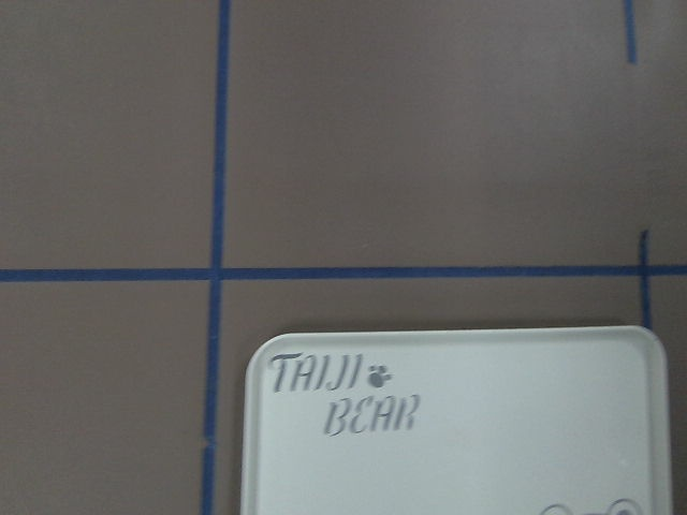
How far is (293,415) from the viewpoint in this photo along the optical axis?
416 millimetres

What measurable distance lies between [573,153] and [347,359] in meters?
0.293

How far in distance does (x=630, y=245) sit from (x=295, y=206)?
32.3 cm

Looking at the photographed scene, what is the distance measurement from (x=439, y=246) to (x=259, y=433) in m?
0.224

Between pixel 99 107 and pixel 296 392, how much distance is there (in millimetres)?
293

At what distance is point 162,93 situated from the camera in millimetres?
431

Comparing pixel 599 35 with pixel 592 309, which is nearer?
pixel 592 309

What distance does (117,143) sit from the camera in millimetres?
421

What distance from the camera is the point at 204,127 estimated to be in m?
0.433

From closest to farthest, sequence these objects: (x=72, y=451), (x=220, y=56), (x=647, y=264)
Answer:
(x=72, y=451), (x=220, y=56), (x=647, y=264)

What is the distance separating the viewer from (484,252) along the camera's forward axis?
0.458m

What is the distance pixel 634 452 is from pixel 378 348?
0.258 metres

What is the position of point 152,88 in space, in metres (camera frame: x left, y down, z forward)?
(0.165, -0.148, 0.430)

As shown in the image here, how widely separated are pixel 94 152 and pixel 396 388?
0.324 meters

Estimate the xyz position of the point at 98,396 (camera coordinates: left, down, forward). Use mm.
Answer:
(197, 109, 399)

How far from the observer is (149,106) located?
0.428m

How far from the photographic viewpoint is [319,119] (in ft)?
1.471

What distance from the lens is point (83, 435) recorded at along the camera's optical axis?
394 mm

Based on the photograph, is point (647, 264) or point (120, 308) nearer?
point (120, 308)

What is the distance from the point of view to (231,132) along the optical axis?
0.436 m

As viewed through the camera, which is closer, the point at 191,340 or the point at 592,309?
the point at 191,340

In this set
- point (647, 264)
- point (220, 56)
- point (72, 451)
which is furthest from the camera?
point (647, 264)

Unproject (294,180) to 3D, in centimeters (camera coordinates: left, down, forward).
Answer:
(4.3, -7.0, 44.0)
